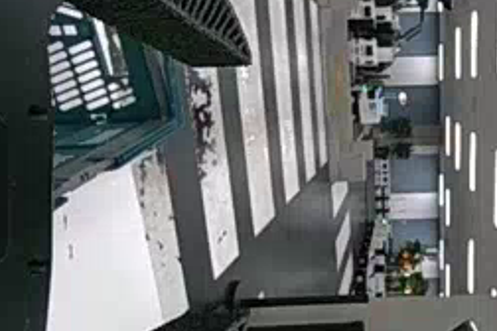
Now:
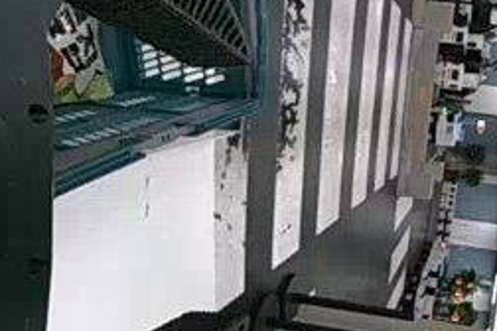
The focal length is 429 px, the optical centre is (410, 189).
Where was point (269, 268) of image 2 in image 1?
[211, 279]
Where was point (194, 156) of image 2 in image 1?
[111, 184]
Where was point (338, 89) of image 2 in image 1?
[251, 83]
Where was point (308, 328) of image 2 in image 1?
[264, 330]
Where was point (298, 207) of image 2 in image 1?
[231, 212]
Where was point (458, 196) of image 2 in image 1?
[391, 171]
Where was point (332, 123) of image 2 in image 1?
[251, 119]
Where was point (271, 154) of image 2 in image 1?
[190, 161]
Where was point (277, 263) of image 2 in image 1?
[218, 272]
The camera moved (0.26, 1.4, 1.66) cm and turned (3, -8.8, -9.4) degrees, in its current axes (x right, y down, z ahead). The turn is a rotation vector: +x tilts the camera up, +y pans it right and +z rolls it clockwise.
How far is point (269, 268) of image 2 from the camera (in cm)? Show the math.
In image 1: (211, 279)
Lens distortion: small
Corrected for the turn = (211, 279) rotated by (-3, 8.8, 9.4) degrees = (272, 270)
Parallax in x = 272 - 269 = 3 px, too small to triangulate
Depth ≈ 261.5 cm
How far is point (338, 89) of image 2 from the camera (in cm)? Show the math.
In image 1: (251, 83)
Lens distortion: small
Corrected for the turn = (251, 83) rotated by (-3, 8.8, 9.4) degrees = (340, 92)
Parallax in y = 92 - 89 = 3 px, too small to triangulate
Depth ≈ 338.5 cm
